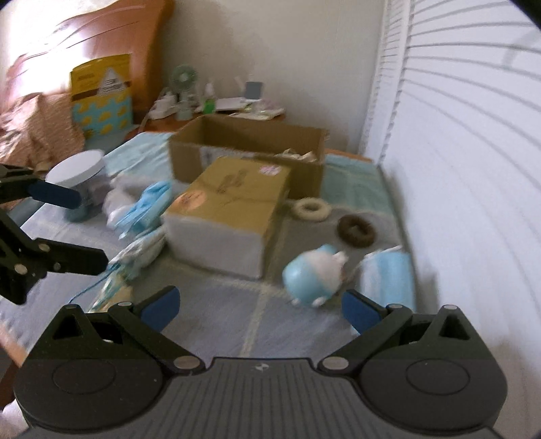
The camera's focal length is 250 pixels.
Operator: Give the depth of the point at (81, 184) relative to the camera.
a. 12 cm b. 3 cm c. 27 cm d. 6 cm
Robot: c. 27 cm
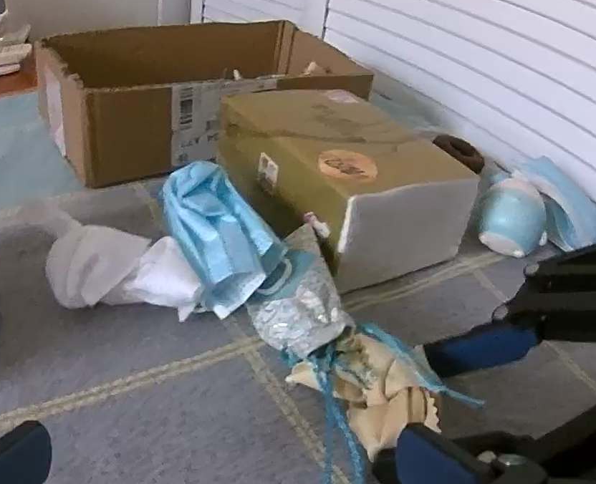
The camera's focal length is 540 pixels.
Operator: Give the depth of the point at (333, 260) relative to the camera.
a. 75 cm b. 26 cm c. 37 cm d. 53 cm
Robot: b. 26 cm
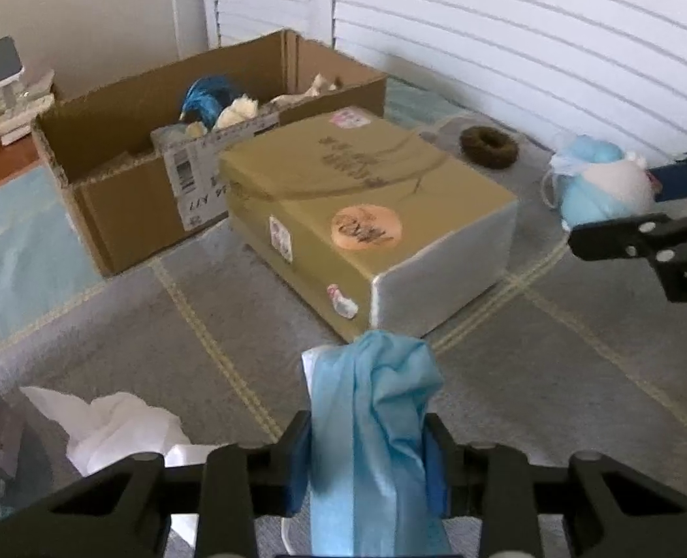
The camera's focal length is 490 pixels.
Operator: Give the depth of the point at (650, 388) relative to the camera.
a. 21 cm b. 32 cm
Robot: a. 21 cm
